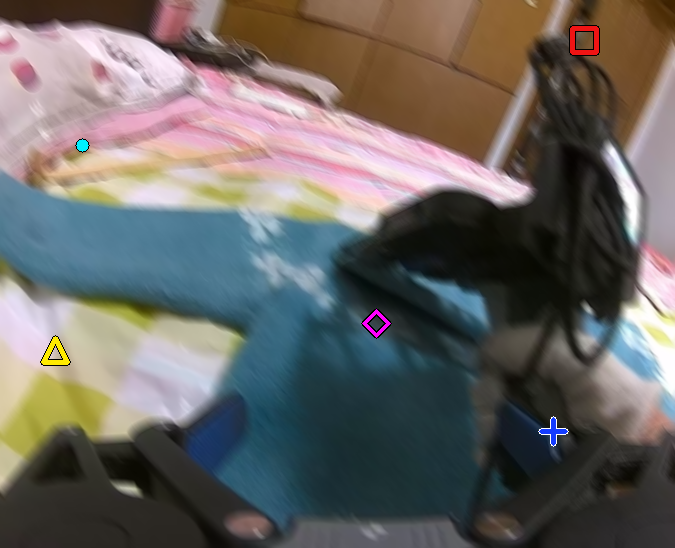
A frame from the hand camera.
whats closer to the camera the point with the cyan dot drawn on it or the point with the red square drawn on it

The point with the cyan dot drawn on it.

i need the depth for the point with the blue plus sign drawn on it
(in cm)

About 9.4cm.

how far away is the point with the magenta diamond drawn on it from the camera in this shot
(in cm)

About 31.0cm.

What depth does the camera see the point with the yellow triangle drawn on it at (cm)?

About 21.3cm.

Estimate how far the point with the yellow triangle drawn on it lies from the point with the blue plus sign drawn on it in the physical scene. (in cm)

About 25.6cm.

